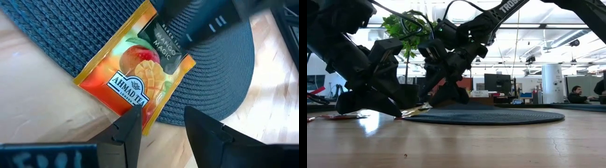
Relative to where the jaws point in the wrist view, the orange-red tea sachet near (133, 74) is 27 millimeters up.
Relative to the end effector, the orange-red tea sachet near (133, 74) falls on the left.
